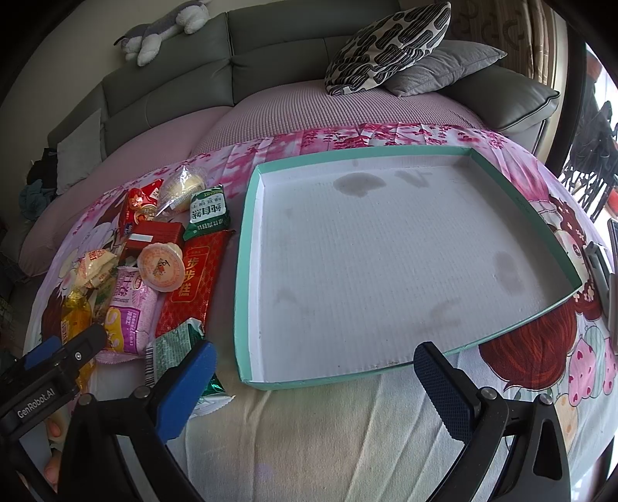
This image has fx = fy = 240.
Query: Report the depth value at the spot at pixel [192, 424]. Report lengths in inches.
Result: 5.0 inches
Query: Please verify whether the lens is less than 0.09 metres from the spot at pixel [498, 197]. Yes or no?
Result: no
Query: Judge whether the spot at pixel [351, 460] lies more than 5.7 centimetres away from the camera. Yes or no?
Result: yes
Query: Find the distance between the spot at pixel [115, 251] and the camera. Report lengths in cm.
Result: 25.1 centimetres
